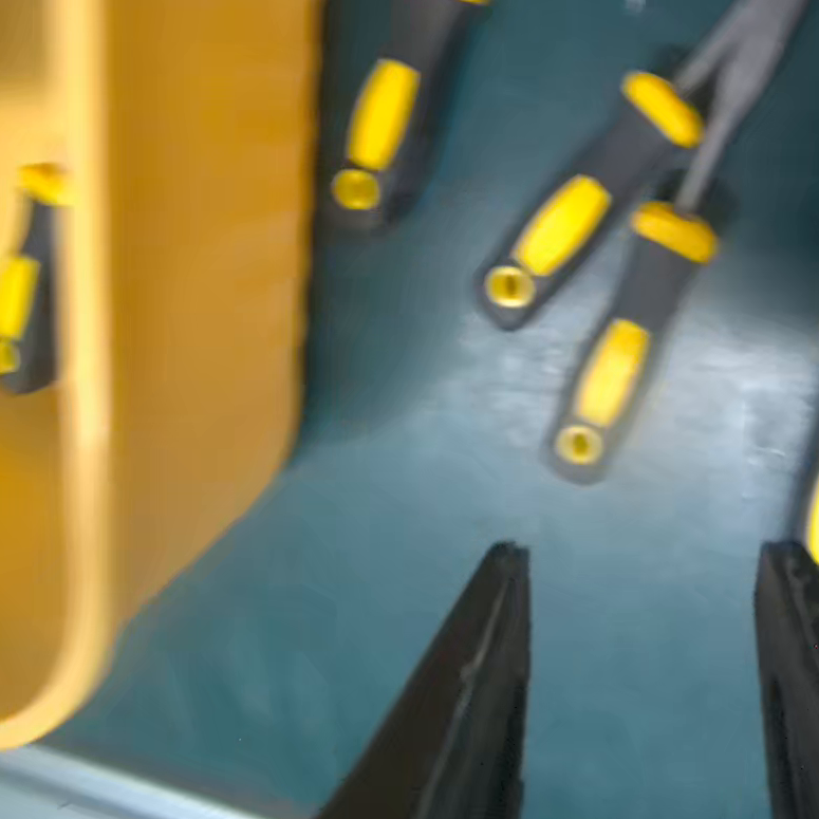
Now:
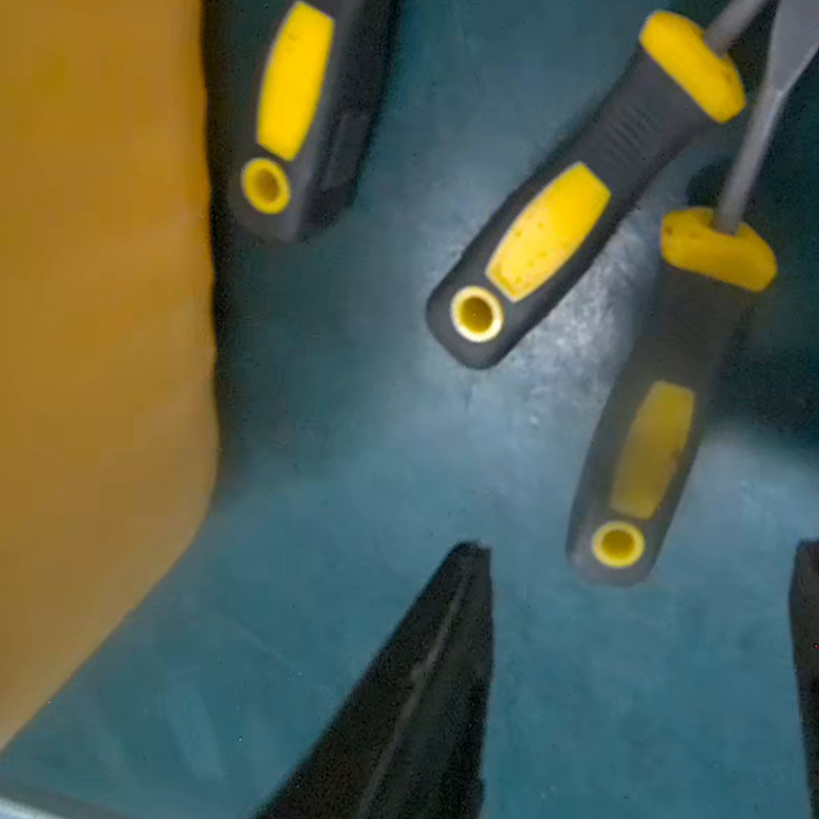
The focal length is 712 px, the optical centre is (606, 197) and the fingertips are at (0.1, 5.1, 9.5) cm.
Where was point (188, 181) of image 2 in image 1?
[298, 187]
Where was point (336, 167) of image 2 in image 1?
[410, 176]
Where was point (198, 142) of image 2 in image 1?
[308, 159]
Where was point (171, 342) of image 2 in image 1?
[273, 310]
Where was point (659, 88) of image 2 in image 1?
[638, 123]
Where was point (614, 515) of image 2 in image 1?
[578, 421]
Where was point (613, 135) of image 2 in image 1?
[608, 156]
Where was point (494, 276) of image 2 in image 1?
[521, 259]
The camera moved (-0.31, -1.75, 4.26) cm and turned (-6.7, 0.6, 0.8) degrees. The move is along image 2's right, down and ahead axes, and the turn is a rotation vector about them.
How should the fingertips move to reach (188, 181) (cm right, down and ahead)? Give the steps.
In image 1: (298, 187)
Lens distortion: small
With the camera's turn undone = (298, 187) rotated by (6.7, -0.6, -0.8) degrees = (286, 107)
Shift in x = 286 − 188 = 98 px
Pixels from centre = 286 − 606 = -320 px
Depth = (focal length × move right − pixels from centre × move ahead) ÷ shift = (712 × (-0.31) − (-320) × 4.26) ÷ 98 = (-220.72 − (-1363.2)) ÷ 98 = 1142.48 ÷ 98 = 11.7 cm
Right of the camera = (x − centre x) × depth ÷ focal length = (188 − 606) × 11.7 ÷ 712 = -6.9 cm
Down from the camera = (y − centre y) × depth ÷ focal length = (181 − 197) × 11.7 ÷ 712 = -0.3 cm
From the fingertips = (right, down, depth) − fingertips = (-6.9, -0.3, 11.7) − (0.1, 5.1, 9.5) = (-7.0, -5.4, 2.2) cm
Between the fingers? no
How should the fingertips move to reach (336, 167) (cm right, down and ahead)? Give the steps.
In image 1: (410, 176)
Lens distortion: small
With the camera's turn undone = (410, 176) rotated by (6.7, -0.6, -0.8) degrees = (399, 95)
Shift in y = 95 − 167 = -72 px
Pixels from centre = 95 − 197 = -102 px
Depth = (focal length × move down − pixels from centre × move ahead) ÷ shift = (712 × (-1.75) − (-102) × 4.26) ÷ (-72) = (-1246 − (-434.52)) ÷ (-72) = -811.48 ÷ (-72) = 11.3 cm
Right of the camera = (x − centre x) × depth ÷ focal length = (336 − 606) × 11.3 ÷ 712 = -4.3 cm
Down from the camera = (y − centre y) × depth ÷ focal length = (167 − 197) × 11.3 ÷ 712 = -0.5 cm
From the fingertips = (right, down, depth) − fingertips = (-4.3, -0.5, 11.3) − (0.1, 5.1, 9.5) = (-4.4, -5.6, 1.8) cm
Between the fingers? no
